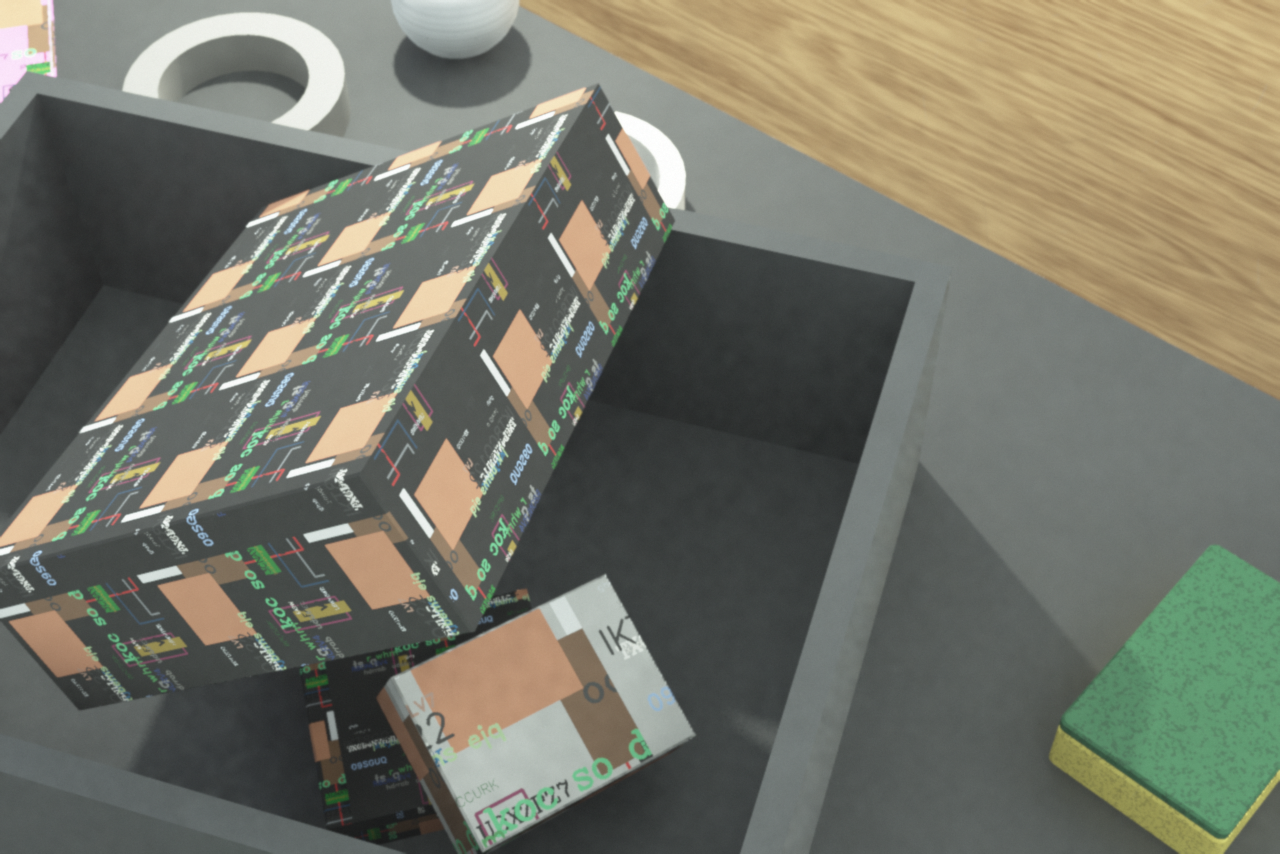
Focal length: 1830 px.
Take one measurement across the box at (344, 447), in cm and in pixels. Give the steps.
Actual size ≈ 26.8 cm
Endpoints: (142, 697), (615, 114)
Apparent size = sqrt((615 - 142)^2 + (697 - 114)^2) = 751 px
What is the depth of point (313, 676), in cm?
69.8
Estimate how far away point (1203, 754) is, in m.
0.666
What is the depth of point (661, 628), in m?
0.736
